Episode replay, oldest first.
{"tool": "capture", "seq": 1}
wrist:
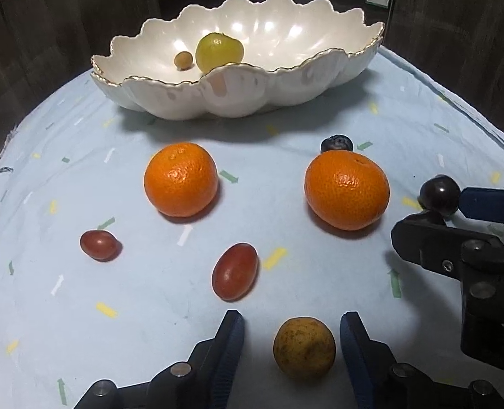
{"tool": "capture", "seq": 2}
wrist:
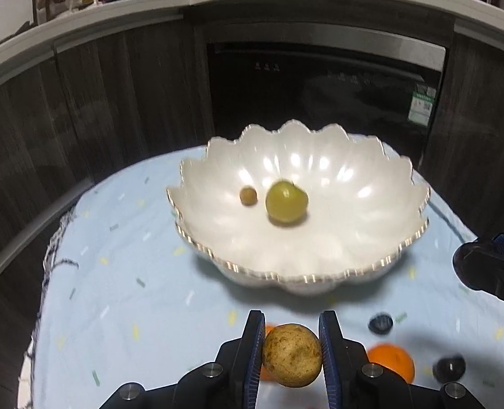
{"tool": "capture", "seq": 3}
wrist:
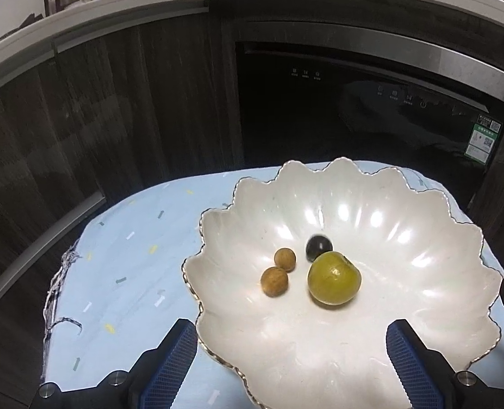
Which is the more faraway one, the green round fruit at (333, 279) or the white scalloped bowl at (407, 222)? The white scalloped bowl.
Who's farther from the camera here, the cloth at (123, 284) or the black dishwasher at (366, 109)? The black dishwasher.
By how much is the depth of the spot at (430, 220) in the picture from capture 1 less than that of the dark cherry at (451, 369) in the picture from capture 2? 0.038m.
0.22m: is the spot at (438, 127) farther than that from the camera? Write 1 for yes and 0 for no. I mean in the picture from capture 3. 1
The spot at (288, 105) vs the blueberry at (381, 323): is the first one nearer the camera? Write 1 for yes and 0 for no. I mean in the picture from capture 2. 0
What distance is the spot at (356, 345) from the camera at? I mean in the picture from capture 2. 0.084m.
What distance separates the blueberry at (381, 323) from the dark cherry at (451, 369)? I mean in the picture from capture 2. 0.077m.
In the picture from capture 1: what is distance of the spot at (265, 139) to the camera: 0.202m.
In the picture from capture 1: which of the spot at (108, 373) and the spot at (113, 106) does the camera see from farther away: The spot at (113, 106).
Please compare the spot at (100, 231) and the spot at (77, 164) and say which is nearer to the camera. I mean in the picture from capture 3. The spot at (100, 231).
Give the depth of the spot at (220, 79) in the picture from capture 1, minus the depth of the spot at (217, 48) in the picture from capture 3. -0.465m.
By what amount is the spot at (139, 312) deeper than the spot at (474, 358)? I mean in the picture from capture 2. 0.085m.
